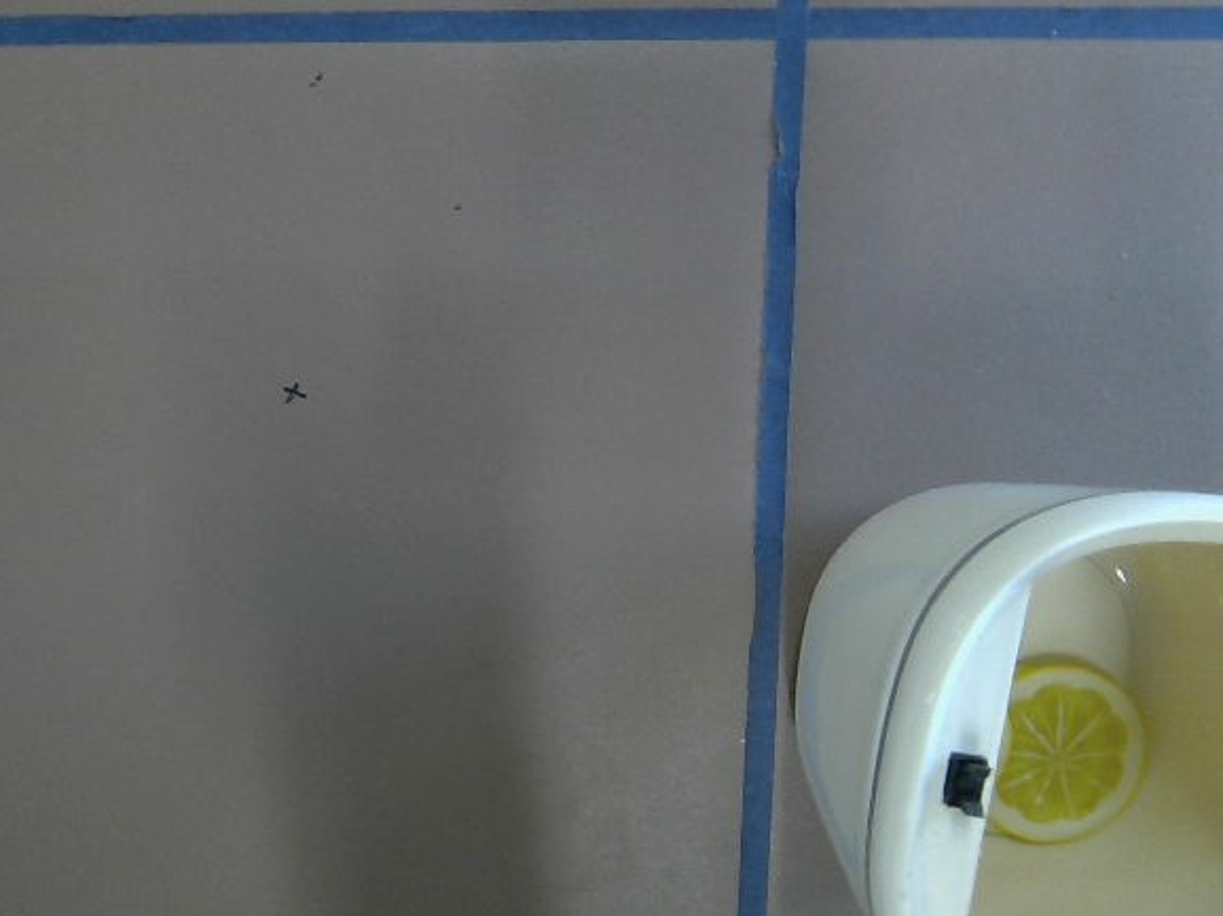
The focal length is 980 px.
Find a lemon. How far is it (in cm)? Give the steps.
Position in the image: (1069, 749)
Edge pixels: (1059, 842), (1090, 667)
Size in the image = √((1090 − 1059)² + (842 − 667)²) = 178 px
Physical size ≈ 6.0 cm
Distance from the camera = focal length × physical size / size in the image = 980 × 6.0 / 178 = 33.0 cm
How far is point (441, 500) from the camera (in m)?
0.342
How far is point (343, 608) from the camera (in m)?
0.347
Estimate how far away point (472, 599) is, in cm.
34.4
